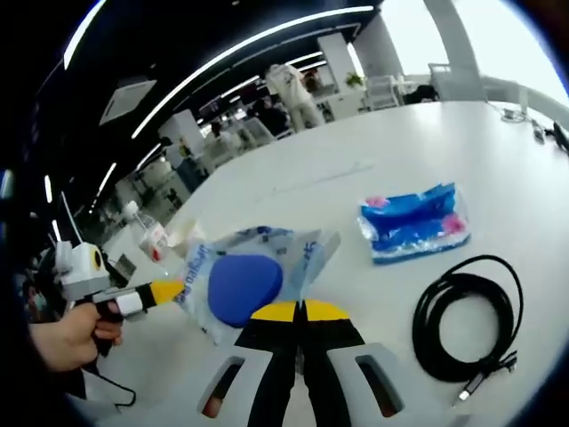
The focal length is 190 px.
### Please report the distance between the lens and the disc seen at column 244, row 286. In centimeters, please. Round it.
Around 15 centimeters.

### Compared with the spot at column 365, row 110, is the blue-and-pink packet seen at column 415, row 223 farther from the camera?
no

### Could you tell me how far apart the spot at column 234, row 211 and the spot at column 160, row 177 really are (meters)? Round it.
About 5.06 meters.

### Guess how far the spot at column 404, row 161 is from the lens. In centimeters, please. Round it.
Its depth is about 33 centimeters.

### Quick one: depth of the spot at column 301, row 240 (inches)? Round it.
Maybe 6 inches.

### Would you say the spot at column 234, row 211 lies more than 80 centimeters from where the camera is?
no

